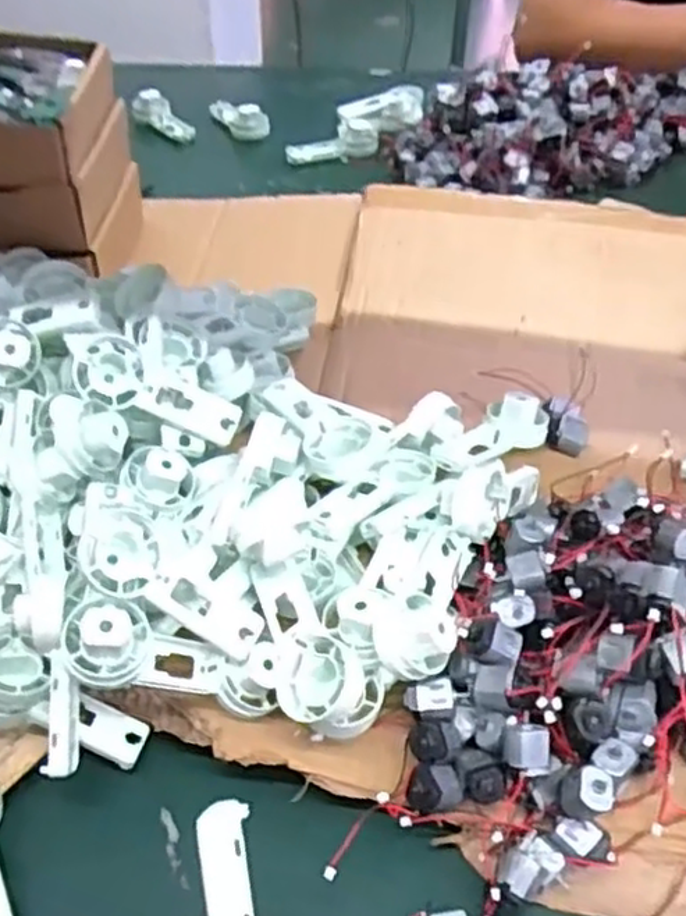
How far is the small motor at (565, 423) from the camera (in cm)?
55.9
